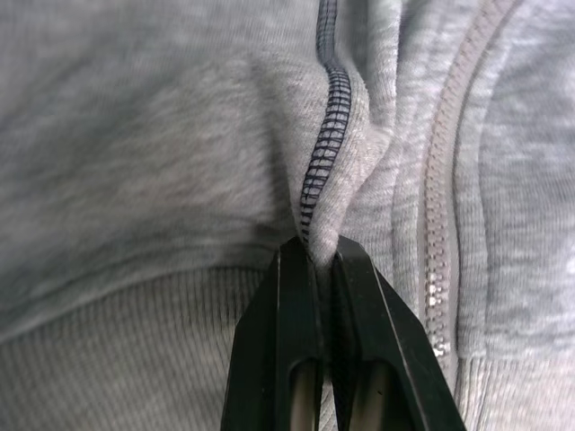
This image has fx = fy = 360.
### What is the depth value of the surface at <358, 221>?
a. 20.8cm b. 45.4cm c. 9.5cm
c. 9.5cm

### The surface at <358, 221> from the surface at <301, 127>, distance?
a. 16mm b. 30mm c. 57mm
b. 30mm

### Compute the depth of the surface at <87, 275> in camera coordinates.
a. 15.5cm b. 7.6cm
b. 7.6cm

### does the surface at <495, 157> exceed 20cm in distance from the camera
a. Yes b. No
b. No

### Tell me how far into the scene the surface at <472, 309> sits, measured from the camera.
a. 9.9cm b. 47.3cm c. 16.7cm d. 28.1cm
a. 9.9cm

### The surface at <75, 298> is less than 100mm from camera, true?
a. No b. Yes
b. Yes

